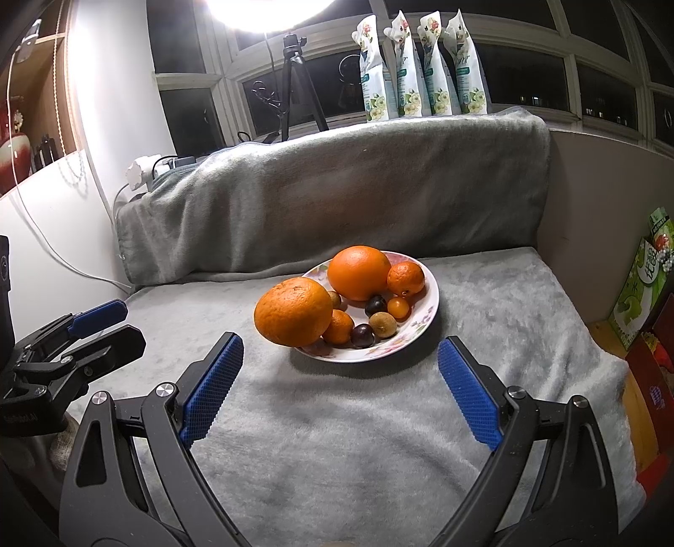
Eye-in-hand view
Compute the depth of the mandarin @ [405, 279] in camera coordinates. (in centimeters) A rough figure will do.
26cm
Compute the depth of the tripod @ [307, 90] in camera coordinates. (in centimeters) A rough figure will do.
34cm
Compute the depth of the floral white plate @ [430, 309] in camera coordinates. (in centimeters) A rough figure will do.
24cm
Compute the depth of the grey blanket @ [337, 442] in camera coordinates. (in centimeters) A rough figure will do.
17cm
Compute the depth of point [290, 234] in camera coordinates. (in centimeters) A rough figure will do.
38cm
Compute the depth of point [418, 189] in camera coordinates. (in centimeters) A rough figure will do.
31cm
